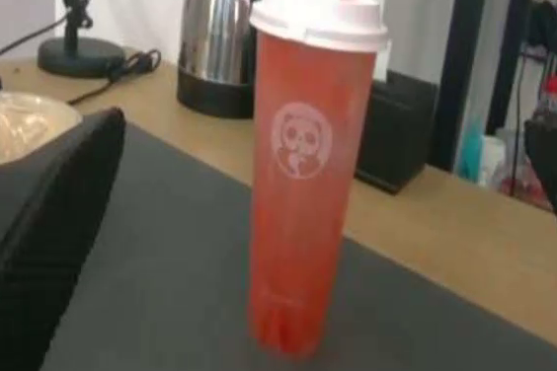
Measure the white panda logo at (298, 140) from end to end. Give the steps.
Real size ≈ 3.7 cm
Edge pixels: (272, 140), (331, 140)
Size in the image = 331 - 272 = 59 px
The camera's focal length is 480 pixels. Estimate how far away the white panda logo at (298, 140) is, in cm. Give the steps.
Distance = focal length × real size / size in the image = 480 × 3.7 / 59 = 30.1 cm
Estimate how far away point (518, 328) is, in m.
0.403
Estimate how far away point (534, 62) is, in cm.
161.6
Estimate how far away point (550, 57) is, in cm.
158.9
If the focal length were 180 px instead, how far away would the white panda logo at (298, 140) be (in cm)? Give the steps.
Distance = focal length × real size / size in the image = 180 × 3.7 / 59 = 11.3 cm
